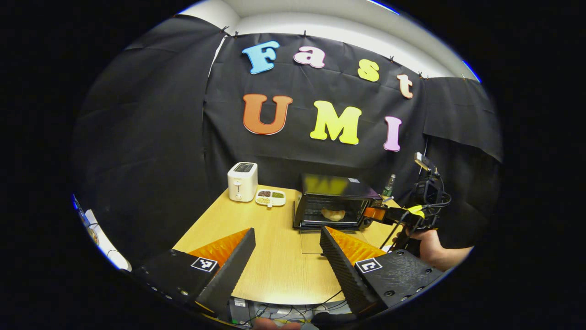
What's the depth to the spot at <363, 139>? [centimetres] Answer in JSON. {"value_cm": 87.3}
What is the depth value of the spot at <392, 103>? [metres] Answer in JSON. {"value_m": 0.792}
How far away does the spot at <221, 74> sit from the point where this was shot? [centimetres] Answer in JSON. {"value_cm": 67.7}
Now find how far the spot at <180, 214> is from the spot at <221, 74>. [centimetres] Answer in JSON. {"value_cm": 104.3}
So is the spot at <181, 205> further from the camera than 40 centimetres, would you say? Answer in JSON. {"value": true}
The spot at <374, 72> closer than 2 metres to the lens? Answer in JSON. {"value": true}
